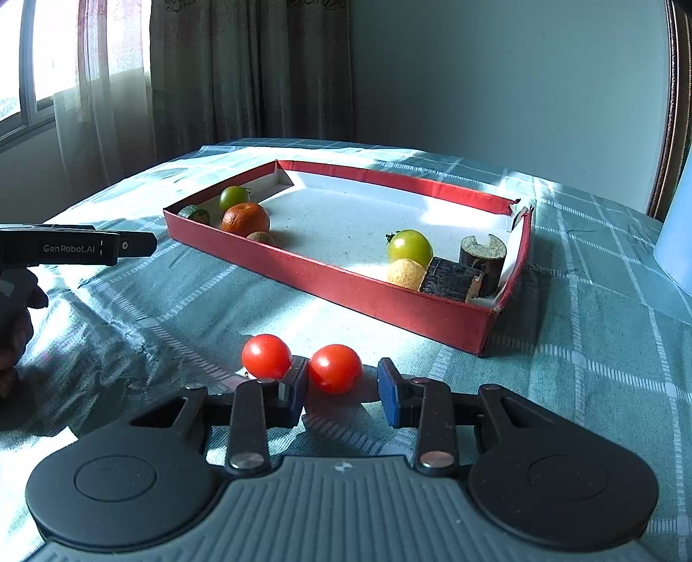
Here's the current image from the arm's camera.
(1) In this picture, how far from the camera is the spot at pixel x=288, y=431 in inches? Tell me briefly.
Solution: Somewhere near 5.5 inches.
(2) Estimate the distance between the camera and the spot at pixel x=385, y=292. Measure in inches. Tell me briefly.
Solution: Its depth is about 7.4 inches.
(3) what depth is the spot at pixel x=452, y=43 at
Measure in inches. Tell me briefly.
Solution: That's 33.5 inches.
(4) Please compare the spot at pixel x=252, y=416 and the spot at pixel x=321, y=276 and say which is nearer to the camera. Tell me briefly.
Solution: The nearer one is the spot at pixel x=252, y=416.
(5) checking depth order, the spot at pixel x=511, y=378 or the spot at pixel x=96, y=309 nearer the camera? Tell me briefly.
Solution: I'd say the spot at pixel x=511, y=378.
(6) Say how far the spot at pixel x=452, y=43 is from the spot at pixel x=288, y=431. Measure in inches. Tell me briefly.
Solution: Roughly 48.9 inches.
(7) Judging from the image, how far is the spot at pixel x=511, y=378 from the spot at pixel x=96, y=309 in inches? Tell me briefly.
Solution: That's roughly 11.9 inches.
